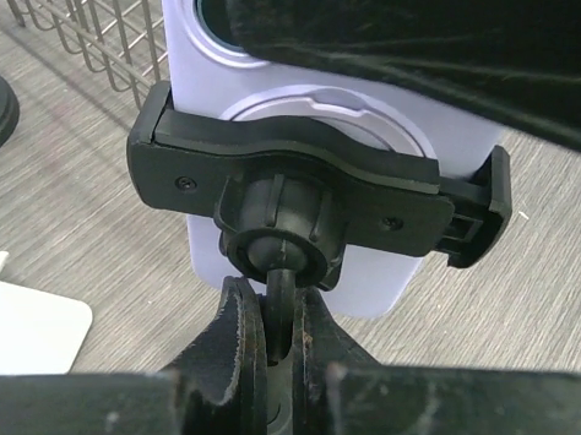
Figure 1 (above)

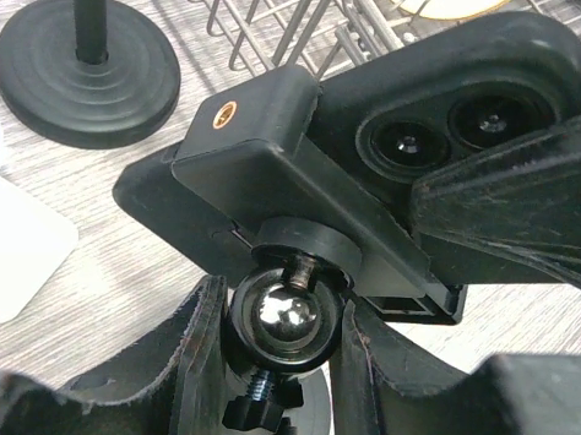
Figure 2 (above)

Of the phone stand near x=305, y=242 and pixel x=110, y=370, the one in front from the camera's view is pixel x=110, y=370.
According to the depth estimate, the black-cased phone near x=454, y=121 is 9.1 centimetres from the camera.
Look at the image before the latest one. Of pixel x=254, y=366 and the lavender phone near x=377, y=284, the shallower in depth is pixel x=254, y=366.
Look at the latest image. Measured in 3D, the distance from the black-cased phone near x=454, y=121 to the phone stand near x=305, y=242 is 4.0 centimetres.
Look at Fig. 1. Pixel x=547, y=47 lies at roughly 6.4 centimetres from the camera.
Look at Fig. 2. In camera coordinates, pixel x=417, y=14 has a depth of 38.2 centimetres.
